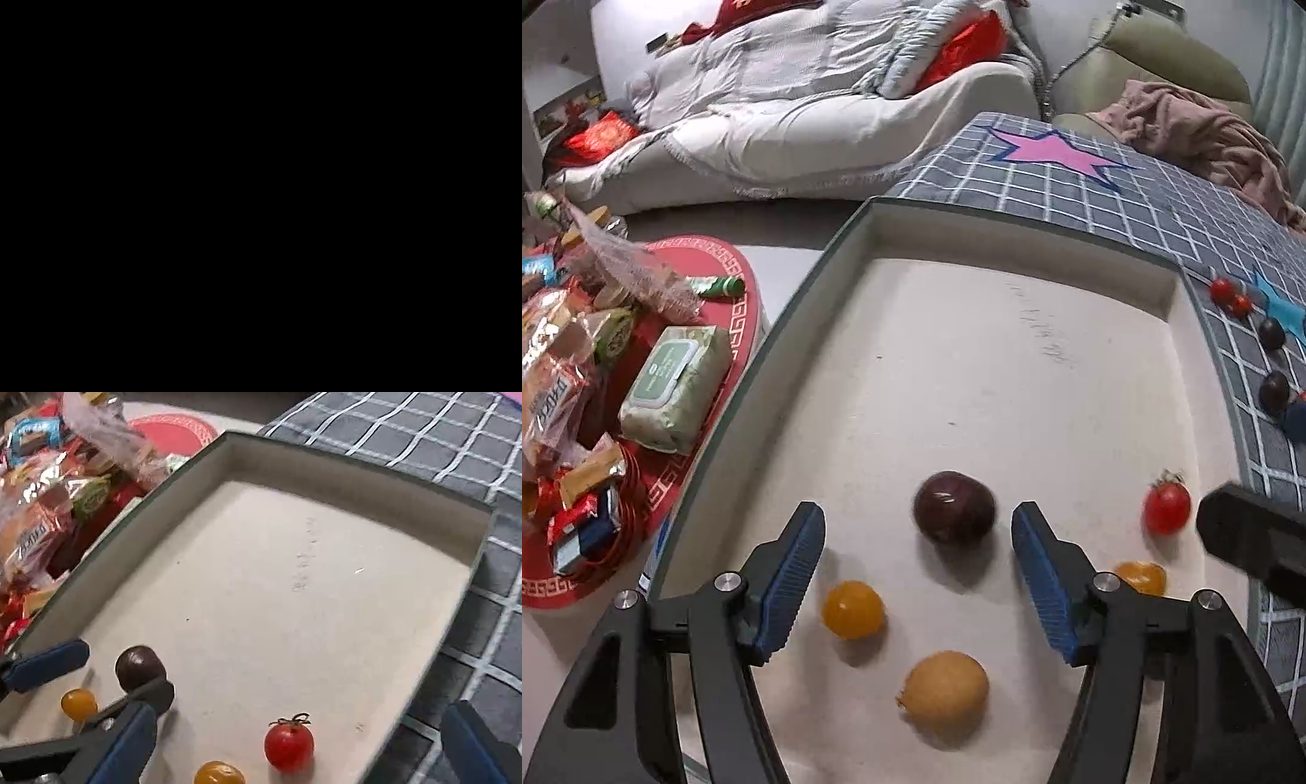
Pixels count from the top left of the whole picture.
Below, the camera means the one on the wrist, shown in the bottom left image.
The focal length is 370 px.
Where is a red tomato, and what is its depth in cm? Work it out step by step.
Position in the image: (289, 745)
Edges: (264, 751), (315, 740)
Size in pixels = sqrt((315 - 264)^2 + (751 - 740)^2) = 52 px
True size: about 2.2 cm
Depth = focal length * true size / size in pixels = 370 * 2.2 / 52 = 15.7 cm
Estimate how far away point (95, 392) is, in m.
0.599
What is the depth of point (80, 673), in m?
0.205
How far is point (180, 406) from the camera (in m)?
1.637
